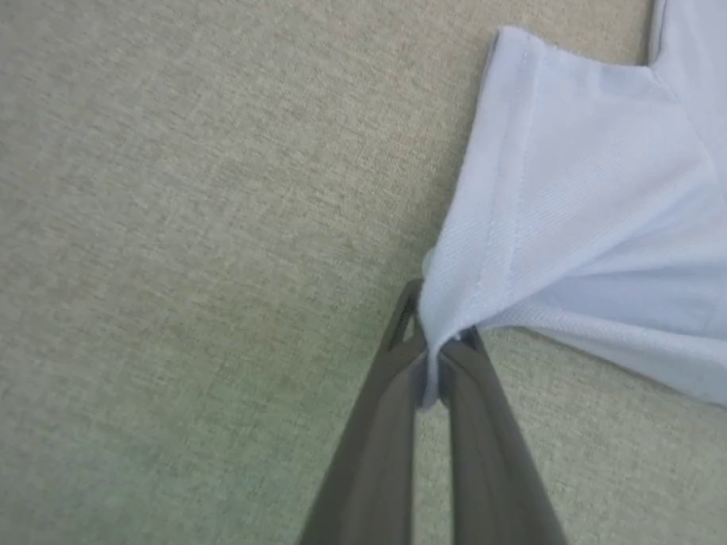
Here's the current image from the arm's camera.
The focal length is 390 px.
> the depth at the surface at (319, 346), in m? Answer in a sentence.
From the viewpoint of this photo, the surface at (319, 346) is 0.121 m away.
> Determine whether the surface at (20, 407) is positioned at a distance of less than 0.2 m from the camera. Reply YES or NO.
YES.
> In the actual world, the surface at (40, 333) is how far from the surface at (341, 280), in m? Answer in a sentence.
The real-world distance between the surface at (40, 333) and the surface at (341, 280) is approximately 0.082 m.
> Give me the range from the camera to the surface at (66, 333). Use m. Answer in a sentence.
The surface at (66, 333) is at a depth of 0.115 m.
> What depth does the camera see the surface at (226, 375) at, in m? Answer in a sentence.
The camera depth at the surface at (226, 375) is 0.118 m.
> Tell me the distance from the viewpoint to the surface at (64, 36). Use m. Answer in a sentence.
The surface at (64, 36) lies at roughly 0.129 m from the camera.
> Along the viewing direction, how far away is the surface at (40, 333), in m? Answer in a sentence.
In this image, the depth of the surface at (40, 333) is roughly 0.115 m.
